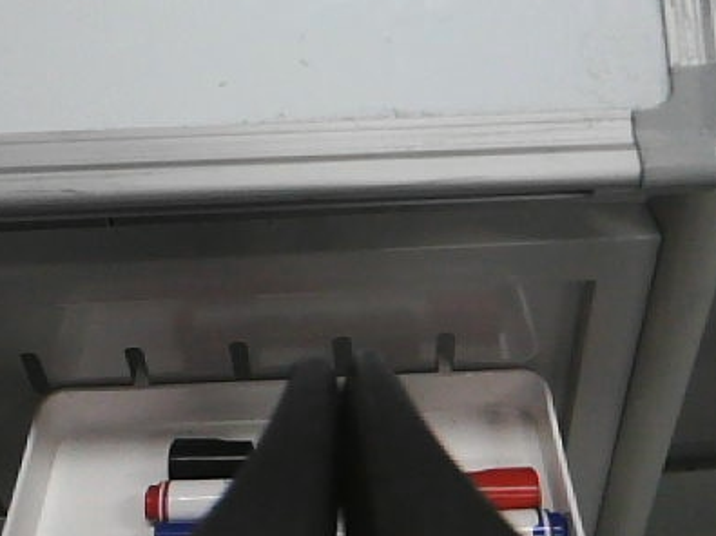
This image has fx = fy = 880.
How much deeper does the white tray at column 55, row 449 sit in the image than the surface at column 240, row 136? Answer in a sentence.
How much farther the white tray at column 55, row 449 is than the surface at column 240, row 136 from the camera: 12.0 centimetres.

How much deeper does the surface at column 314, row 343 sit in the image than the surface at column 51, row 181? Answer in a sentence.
How much farther the surface at column 314, row 343 is than the surface at column 51, row 181 from the camera: 12.0 centimetres.

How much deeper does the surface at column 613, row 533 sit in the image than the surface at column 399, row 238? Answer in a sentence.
How much farther the surface at column 613, row 533 is than the surface at column 399, row 238 from the camera: 12.4 centimetres.

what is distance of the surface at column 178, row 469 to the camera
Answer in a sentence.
From where the picture was taken, the surface at column 178, row 469 is about 35.0 centimetres away.

